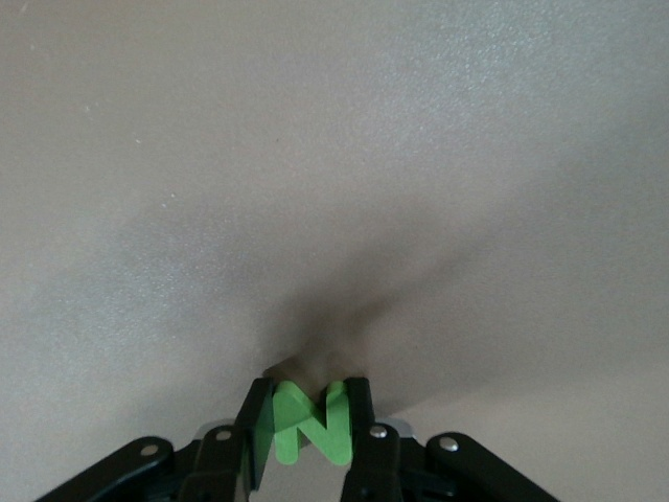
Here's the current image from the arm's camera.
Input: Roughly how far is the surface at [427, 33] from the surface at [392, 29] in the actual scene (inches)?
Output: approx. 0.4in
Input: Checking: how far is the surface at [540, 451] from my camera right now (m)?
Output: approx. 0.156m
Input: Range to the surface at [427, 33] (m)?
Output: approx. 0.130m
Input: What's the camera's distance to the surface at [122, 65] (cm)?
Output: approx. 13.9cm
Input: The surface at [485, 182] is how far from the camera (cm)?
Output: approx. 13.8cm
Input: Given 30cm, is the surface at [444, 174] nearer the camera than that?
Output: yes
